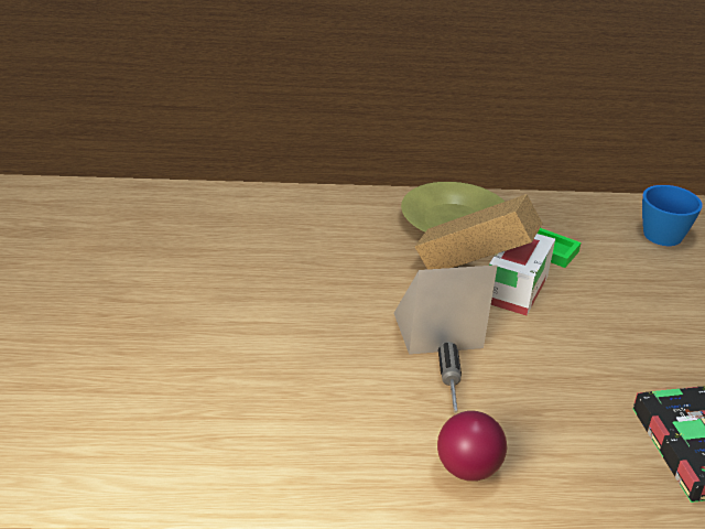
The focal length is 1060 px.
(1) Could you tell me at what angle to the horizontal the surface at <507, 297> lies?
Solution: approximately 90°
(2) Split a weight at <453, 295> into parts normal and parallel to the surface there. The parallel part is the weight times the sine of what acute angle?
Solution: approximately 90°
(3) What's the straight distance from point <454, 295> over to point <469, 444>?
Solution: approximately 206 mm
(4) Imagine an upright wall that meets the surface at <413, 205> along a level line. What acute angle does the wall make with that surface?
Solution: approximately 62°
